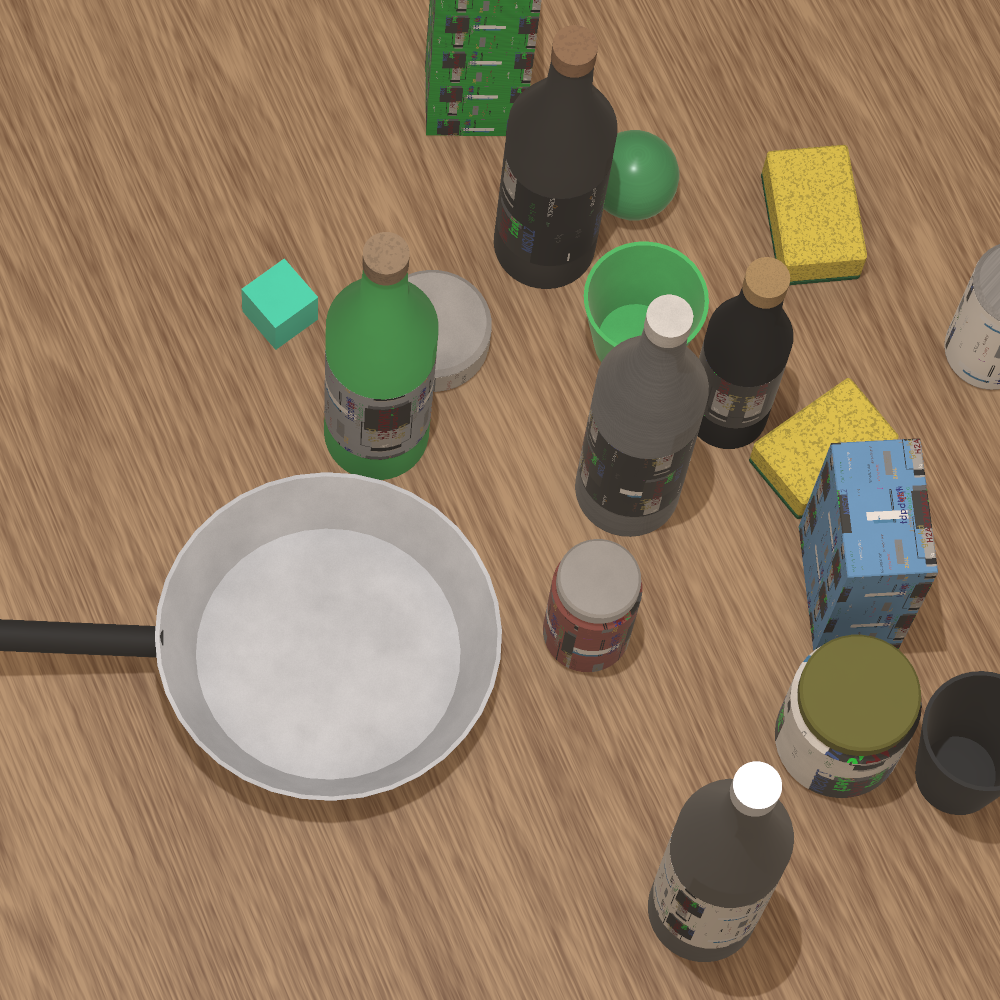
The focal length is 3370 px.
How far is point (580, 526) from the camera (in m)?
2.419
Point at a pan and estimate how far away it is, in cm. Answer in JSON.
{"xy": [315, 636], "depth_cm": 237.4}
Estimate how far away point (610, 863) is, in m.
2.330
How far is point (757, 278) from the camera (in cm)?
224.2
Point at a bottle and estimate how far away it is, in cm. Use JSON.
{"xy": [721, 865], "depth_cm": 211.8}
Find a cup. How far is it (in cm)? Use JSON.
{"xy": [633, 289], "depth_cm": 246.4}
